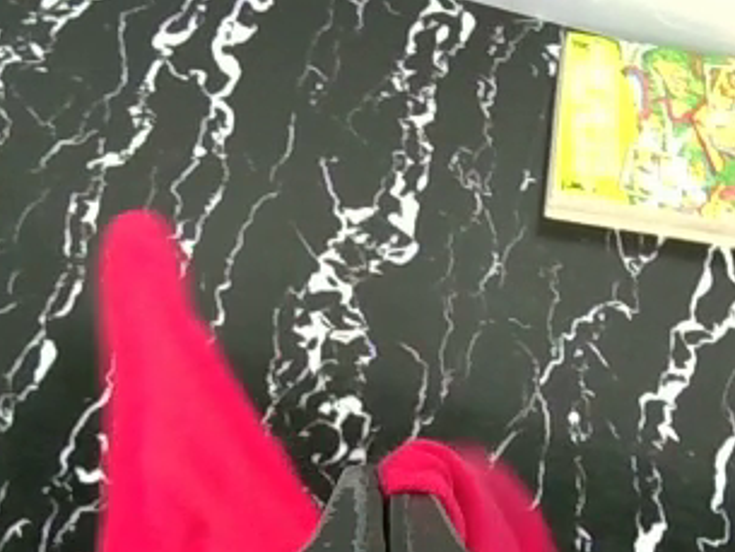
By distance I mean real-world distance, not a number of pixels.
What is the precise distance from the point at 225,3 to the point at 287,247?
194 mm

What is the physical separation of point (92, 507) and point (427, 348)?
21.6 centimetres

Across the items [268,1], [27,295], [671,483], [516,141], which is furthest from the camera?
[268,1]

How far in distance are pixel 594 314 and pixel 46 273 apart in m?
0.340

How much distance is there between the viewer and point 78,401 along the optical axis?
0.554 meters

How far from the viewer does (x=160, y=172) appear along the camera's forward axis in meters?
0.621

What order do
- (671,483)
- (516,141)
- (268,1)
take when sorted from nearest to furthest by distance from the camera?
(671,483) → (516,141) → (268,1)

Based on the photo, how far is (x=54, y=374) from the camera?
561 millimetres

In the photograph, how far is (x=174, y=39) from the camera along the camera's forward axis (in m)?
0.666

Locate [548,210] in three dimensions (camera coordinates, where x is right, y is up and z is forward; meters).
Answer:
(0.116, 0.041, 0.609)

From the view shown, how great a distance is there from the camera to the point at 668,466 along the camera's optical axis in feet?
1.795

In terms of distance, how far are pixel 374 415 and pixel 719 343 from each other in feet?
0.726

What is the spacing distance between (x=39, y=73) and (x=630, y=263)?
0.410 metres

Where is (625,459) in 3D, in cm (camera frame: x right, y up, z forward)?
(15.3, -10.9, 54.9)

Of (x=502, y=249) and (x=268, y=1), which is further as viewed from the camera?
(x=268, y=1)

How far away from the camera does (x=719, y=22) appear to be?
637mm

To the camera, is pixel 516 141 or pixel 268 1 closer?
pixel 516 141

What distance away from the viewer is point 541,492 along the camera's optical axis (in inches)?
21.21

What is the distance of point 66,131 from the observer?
632mm

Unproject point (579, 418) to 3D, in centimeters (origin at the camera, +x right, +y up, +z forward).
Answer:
(12.7, -8.6, 55.8)

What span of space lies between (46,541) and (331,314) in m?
0.210

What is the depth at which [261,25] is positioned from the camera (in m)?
0.673

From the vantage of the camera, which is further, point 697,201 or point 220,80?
point 220,80
